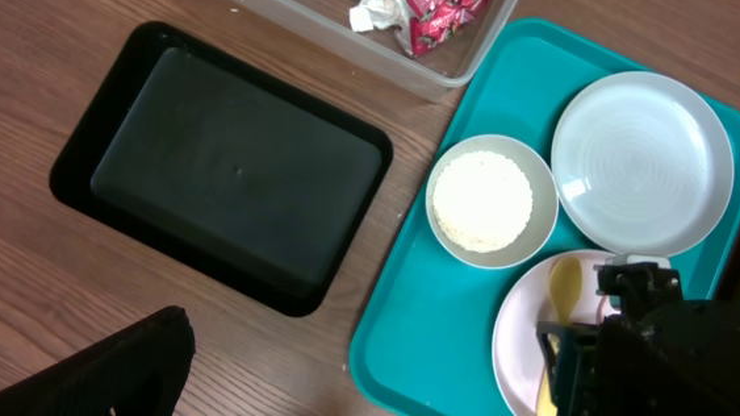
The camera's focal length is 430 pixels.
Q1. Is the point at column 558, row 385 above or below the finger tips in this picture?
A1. Below.

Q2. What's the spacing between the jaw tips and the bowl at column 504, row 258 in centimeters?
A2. Roughly 32.3 cm.

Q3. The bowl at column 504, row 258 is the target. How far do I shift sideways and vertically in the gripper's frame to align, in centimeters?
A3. 10.1 cm to the right, 16.9 cm down.

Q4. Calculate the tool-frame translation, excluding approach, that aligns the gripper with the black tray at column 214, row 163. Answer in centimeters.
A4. 17.9 cm to the left, 9.9 cm down.

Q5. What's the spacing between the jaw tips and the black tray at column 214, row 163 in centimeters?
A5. Roughly 37.4 cm.

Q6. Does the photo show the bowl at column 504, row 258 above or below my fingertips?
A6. Above.

